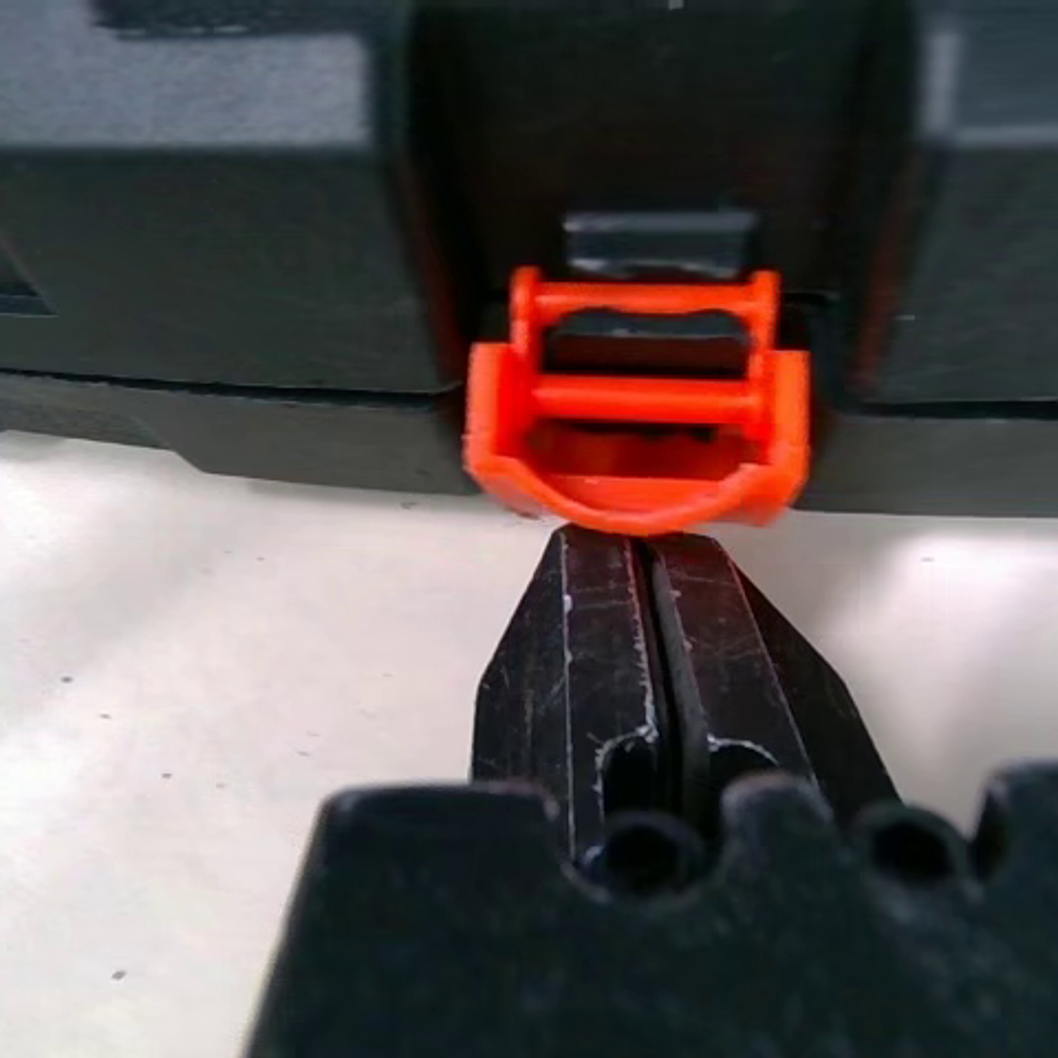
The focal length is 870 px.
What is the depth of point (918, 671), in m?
0.105
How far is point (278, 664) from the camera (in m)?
0.119
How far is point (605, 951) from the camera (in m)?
0.050
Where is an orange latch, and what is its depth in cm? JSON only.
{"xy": [618, 452], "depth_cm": 8.6}
